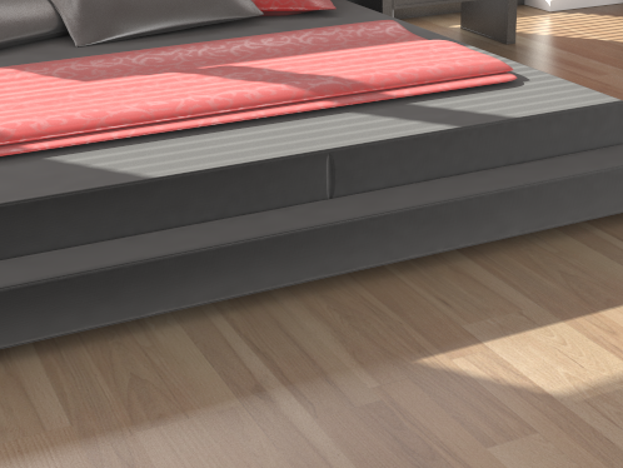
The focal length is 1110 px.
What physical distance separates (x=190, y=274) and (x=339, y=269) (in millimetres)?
373

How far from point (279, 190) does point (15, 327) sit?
0.69m

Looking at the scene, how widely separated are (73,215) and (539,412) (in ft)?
3.55

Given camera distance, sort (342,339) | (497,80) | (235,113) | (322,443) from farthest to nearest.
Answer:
(497,80)
(235,113)
(342,339)
(322,443)

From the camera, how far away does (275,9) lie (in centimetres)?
414

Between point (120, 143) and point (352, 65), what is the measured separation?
81cm

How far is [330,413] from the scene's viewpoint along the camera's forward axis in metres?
2.17

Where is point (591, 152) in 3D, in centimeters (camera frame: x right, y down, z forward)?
(76, -22, 300)

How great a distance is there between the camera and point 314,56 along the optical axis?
3.36m

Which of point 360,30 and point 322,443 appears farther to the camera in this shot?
point 360,30

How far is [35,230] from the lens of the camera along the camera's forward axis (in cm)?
243

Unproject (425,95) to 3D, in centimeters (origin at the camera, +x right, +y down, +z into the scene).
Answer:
(32, -39, 311)

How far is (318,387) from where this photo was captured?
7.41 feet

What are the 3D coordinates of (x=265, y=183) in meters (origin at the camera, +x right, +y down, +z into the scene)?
(-0.11, -0.12, 2.63)

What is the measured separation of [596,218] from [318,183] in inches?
30.6

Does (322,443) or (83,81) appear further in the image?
(83,81)

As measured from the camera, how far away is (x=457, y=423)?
2.12 meters

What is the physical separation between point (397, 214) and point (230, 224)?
1.30 ft

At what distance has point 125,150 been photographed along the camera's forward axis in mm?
2707

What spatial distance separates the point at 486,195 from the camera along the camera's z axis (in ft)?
8.98

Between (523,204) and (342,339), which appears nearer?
(342,339)

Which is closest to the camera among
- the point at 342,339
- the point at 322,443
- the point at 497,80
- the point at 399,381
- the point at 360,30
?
the point at 322,443

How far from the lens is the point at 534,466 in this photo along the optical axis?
1987 mm
